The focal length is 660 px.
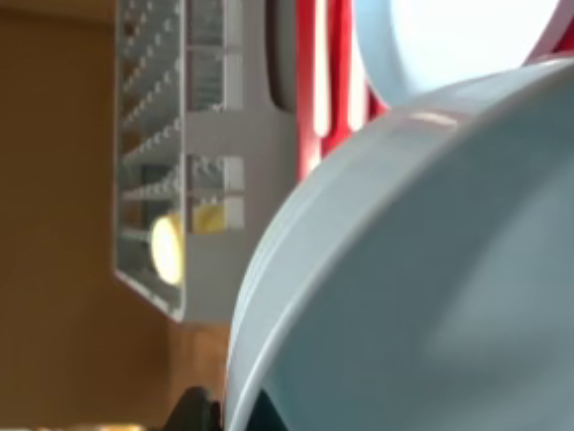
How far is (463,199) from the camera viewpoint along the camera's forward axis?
0.419 ft

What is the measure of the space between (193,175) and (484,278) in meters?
0.39

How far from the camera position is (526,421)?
0.15 m

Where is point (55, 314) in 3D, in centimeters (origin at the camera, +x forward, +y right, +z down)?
(105.8, -38.1, 16.3)

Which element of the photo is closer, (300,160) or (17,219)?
(300,160)

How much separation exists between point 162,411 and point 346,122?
2.623ft

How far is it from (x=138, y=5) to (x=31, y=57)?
29.2 cm

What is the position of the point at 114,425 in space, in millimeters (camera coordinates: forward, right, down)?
(1081, -287, 347)

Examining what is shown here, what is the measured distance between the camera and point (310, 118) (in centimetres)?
49.8

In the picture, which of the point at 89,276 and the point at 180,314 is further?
the point at 89,276

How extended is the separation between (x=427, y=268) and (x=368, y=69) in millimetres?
269

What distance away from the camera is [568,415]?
146mm

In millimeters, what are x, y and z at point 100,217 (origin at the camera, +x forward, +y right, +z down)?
(1084, -316, 3)

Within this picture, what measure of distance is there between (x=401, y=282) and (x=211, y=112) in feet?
1.30

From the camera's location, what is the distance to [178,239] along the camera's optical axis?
0.53 meters

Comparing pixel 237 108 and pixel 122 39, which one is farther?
pixel 122 39

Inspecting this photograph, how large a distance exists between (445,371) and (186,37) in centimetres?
42.0

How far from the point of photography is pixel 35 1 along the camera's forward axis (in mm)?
1068

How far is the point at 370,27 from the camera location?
0.40 meters

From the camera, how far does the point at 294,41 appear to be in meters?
0.54

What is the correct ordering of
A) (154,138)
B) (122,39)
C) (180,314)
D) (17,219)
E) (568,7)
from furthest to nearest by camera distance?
1. (17,219)
2. (122,39)
3. (154,138)
4. (180,314)
5. (568,7)

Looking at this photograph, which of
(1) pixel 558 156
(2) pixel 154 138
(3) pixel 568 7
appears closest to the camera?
(1) pixel 558 156

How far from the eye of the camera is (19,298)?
3.416ft
